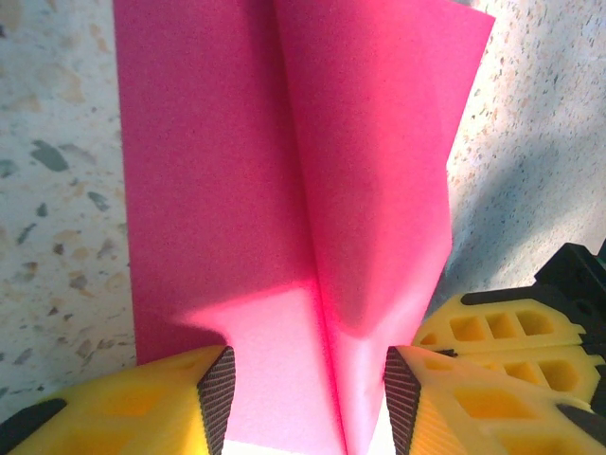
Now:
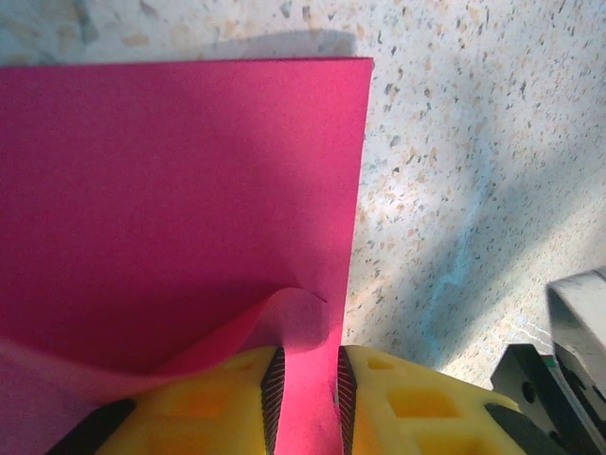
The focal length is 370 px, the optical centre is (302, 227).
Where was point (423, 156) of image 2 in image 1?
[489, 112]
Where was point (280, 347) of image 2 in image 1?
on the gripper
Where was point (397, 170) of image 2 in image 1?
[473, 117]
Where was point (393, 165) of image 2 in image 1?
[472, 112]
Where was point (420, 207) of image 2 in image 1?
[480, 155]
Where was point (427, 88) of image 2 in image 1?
[502, 57]
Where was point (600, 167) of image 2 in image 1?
[592, 174]
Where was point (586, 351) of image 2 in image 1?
out of view
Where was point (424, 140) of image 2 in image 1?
[493, 99]
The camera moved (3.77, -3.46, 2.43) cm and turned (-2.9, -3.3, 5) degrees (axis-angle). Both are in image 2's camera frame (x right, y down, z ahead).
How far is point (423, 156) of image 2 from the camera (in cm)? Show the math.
Match in image 1: (489, 112)
Lens distortion: small
Corrected for the turn = (489, 112) rotated by (2.9, 3.3, -5) degrees = (508, 69)
Parallax in y = 69 − 156 = -87 px
Pixels from centre = 69 − 227 = -158 px
Depth = (focal length × move down − pixels from centre × move ahead) ÷ parallax = (370 × (-3.46) − (-158) × 2.43) ÷ (-87) = (-1280.2 − (-383.94)) ÷ (-87) = -896.26 ÷ (-87) = 10.3 cm
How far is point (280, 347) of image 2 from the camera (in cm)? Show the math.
Match in image 1: it moves with the camera, so can't triangulate
Depth by eye ≈ 8.8 cm
